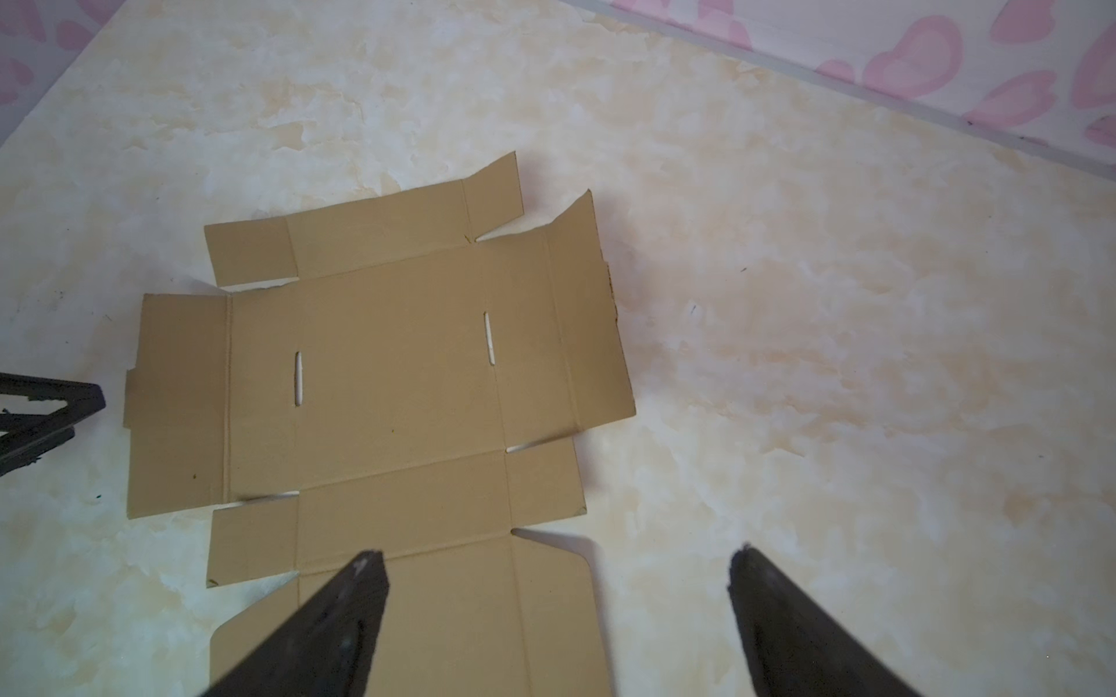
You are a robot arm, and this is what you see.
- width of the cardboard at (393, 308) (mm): 205
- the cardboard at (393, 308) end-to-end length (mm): 338
